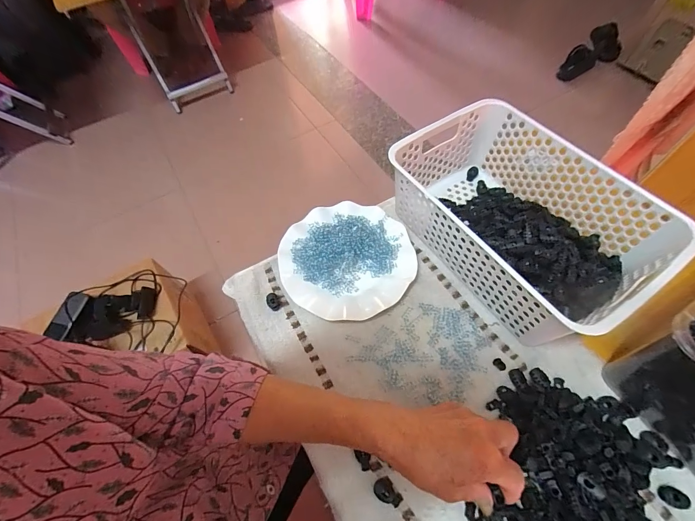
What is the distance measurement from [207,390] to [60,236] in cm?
169.8

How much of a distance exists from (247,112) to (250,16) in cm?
77.0

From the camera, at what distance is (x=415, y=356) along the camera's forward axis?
395 millimetres

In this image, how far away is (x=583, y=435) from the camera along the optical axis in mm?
315

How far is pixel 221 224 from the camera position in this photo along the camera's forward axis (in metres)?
1.78

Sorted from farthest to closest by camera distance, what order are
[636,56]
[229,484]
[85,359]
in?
[636,56] → [229,484] → [85,359]

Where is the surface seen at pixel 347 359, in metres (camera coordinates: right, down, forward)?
(-0.001, 0.122, 0.397)

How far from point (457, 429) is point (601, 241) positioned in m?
0.33

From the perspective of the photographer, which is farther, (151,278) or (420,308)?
(151,278)

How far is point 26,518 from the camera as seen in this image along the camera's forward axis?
0.18 metres

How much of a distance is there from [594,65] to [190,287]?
77.20 inches

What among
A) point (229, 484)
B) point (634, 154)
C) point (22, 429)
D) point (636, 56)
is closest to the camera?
point (22, 429)

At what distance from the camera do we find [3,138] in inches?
53.35

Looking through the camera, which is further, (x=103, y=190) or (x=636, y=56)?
(x=103, y=190)

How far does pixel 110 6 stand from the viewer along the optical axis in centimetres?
120.3

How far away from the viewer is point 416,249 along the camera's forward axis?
0.47m

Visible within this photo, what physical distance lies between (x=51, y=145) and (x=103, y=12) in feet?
2.65

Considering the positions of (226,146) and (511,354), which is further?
(226,146)

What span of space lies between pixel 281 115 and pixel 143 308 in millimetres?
1049

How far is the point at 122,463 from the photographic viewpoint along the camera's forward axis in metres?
0.25

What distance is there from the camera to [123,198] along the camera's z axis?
1.69 m

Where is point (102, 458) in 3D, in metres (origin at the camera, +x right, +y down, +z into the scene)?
(-0.178, 0.144, 0.234)

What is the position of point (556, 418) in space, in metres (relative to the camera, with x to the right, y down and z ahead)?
(0.213, 0.162, 0.330)
